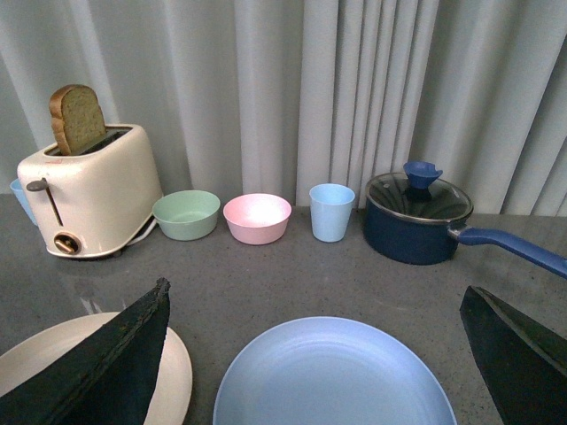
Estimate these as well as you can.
Query: Would the toaster appear on the right or left if this photo were shown mirrored?
Result: Right.
Query: Want the cream plate at pixel column 38, row 351 closer to the image centre? Push it from which side, left or right?
Result: Left.
Query: If this photo were placed immediately to the right of another photo, would the toaster be closer to the join than to this photo's outer edge?
Result: Yes.
